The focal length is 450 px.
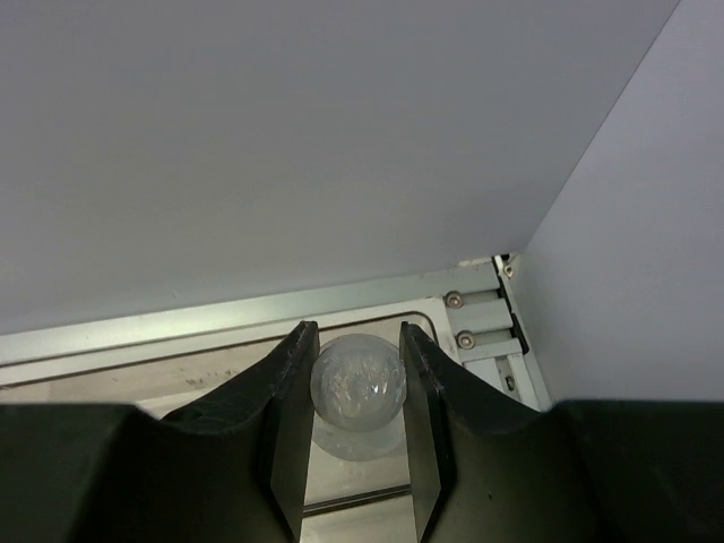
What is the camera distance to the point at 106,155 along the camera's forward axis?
183 mm

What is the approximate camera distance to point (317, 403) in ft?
0.419

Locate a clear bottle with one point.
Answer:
(359,390)

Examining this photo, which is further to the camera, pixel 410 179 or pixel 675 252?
pixel 410 179

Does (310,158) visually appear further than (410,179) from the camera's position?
No

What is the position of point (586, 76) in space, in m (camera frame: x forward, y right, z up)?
(0.190, 0.098, 0.083)

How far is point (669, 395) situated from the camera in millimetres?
204

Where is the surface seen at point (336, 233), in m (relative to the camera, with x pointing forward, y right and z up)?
(0.264, -0.013, 0.021)

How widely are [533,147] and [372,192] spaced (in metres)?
0.085

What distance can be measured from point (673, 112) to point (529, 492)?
19.2cm

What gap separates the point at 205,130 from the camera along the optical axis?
0.181 meters

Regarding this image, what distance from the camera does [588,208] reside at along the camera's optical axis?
0.242 meters

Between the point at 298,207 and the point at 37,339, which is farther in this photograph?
the point at 37,339

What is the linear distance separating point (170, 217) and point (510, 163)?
179mm

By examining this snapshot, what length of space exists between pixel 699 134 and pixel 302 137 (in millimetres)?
156

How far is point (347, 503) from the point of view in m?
0.235

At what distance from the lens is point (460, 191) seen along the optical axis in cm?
24.9

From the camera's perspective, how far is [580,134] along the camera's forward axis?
0.222 meters
